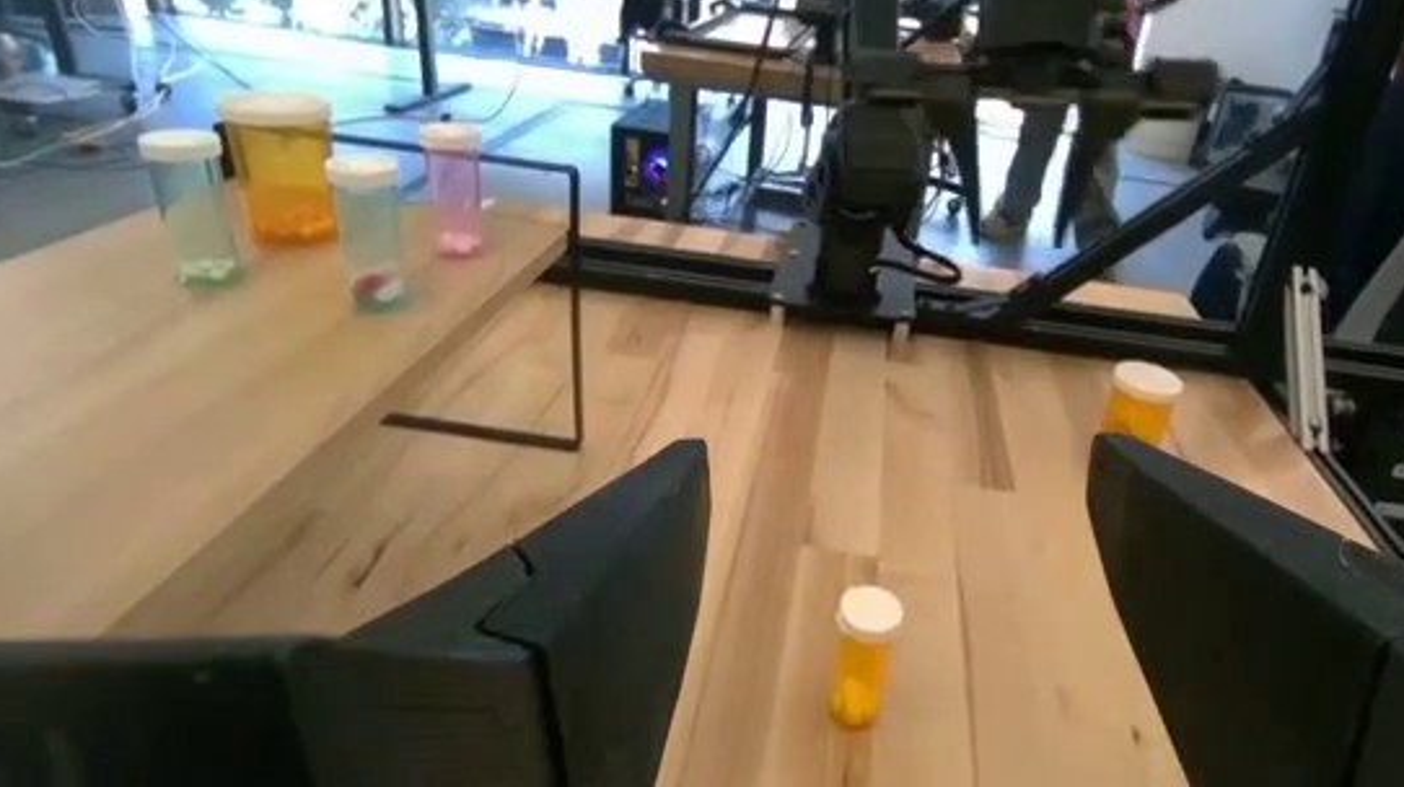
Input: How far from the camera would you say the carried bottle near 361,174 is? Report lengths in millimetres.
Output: 332
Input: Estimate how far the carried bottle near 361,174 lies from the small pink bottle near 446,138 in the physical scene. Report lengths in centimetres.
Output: 6.8
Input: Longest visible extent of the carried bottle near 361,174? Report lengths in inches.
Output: 2.5
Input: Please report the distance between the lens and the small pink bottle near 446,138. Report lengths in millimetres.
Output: 393
